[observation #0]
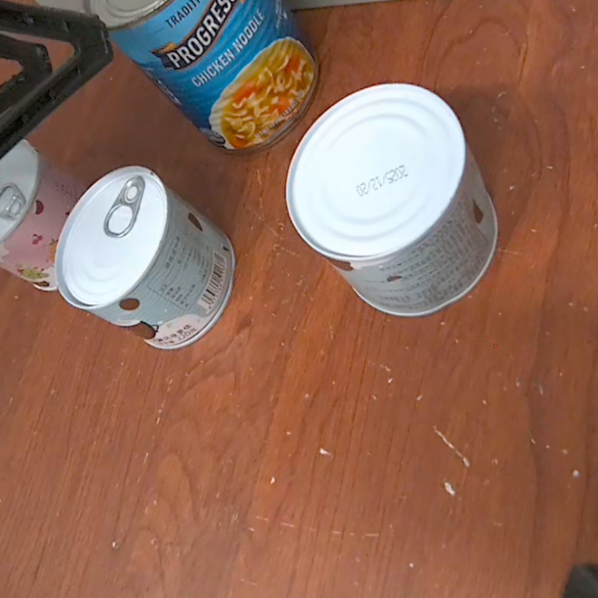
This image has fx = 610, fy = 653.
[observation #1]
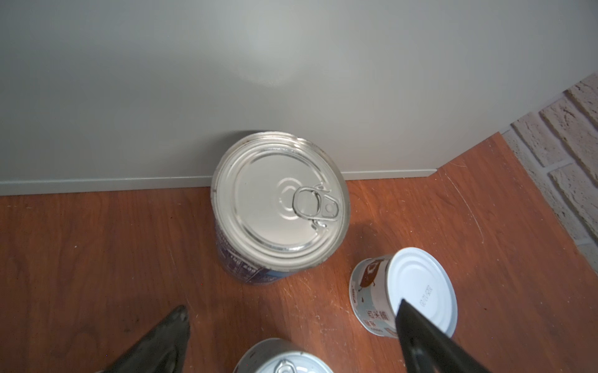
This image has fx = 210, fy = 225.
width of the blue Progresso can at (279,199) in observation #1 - 8.6 centimeters
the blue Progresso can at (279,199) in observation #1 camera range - 13.0 centimeters
